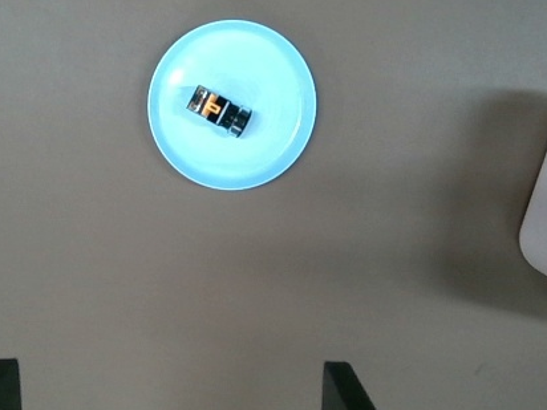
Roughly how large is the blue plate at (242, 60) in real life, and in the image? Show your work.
Real span ≈ 18.5 cm
Opposite edges: (231, 20), (231, 189)
Span in the image = 189 − 20 = 169 px
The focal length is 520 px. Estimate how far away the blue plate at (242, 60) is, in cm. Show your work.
Distance = focal length × real span ÷ span in the image = 520 × 18.5 ÷ 169 = 56.9 cm
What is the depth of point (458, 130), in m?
0.586
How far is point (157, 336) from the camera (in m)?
0.637
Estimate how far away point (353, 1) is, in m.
0.565
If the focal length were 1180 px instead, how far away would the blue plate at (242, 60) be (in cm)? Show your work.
Distance = focal length × real span ÷ span in the image = 1180 × 18.5 ÷ 169 = 129.2 cm
